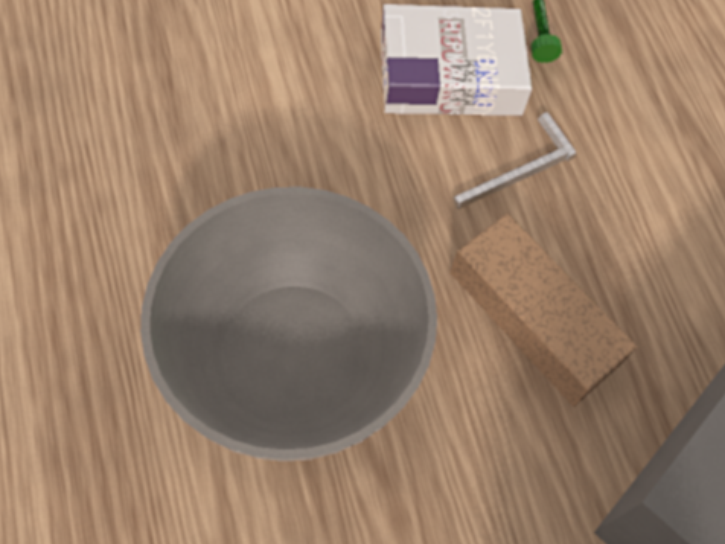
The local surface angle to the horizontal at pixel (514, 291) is 0°.
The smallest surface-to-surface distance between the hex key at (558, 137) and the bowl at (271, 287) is 5 centimetres.
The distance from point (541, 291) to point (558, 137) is 9 centimetres.
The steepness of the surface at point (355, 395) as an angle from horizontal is 40°.
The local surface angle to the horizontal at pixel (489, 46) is 0°.
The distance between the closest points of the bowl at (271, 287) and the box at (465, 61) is 7 centimetres.
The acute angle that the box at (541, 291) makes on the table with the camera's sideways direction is 51°.
